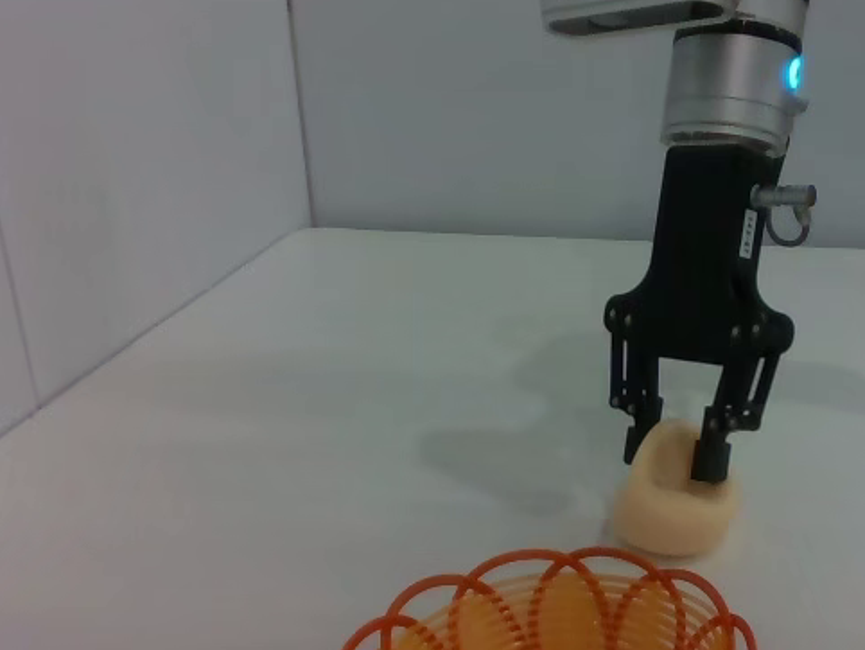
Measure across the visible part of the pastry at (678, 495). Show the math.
Actual span ≈ 5.0 cm
Edge pixels: (630, 469), (729, 523)
Span in the image = √((729 − 630)² + (523 − 469)²) = 113 px
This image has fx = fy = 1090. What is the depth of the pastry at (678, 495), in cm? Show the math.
Depth = focal length × actual span ÷ span in the image = 1090 × 5.0 ÷ 113 = 48.2 cm
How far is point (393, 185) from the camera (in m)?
0.941
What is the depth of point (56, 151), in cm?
62.1
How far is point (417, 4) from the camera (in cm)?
87.0
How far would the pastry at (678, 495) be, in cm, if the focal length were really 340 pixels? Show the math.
Depth = focal length × actual span ÷ span in the image = 340 × 5.0 ÷ 113 = 15.0 cm
